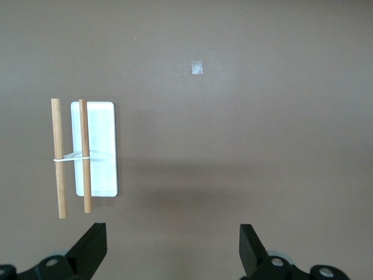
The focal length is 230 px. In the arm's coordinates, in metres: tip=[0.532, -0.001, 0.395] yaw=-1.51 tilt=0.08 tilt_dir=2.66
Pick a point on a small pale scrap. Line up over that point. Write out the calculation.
Small pale scrap: pixel (197, 68)
Spot straight below the gripper: (190, 142)
Error right in the image ≈ 0.020 m
Error up in the image ≈ 0.178 m
Image right, in the arm's axes = (cos(yaw), sin(yaw)) = (cos(-1.51), sin(-1.51)) = (0.061, -0.998)
Image up, in the arm's axes = (-sin(yaw), cos(yaw)) = (0.998, 0.061)
Move = error right × image right + error up × image up = 0.020 × (0.061, -0.998) + 0.178 × (0.998, 0.061) = (0.179, -0.009) m
Goal = tip + move = (0.532, -0.001) + (0.179, -0.009) = (0.711, -0.010) m
Length of the move = √(0.179² + (-0.009)²) = 0.179 m
Lined up already (within 0.02 m)? 0.179 ≥ 0.02, so no
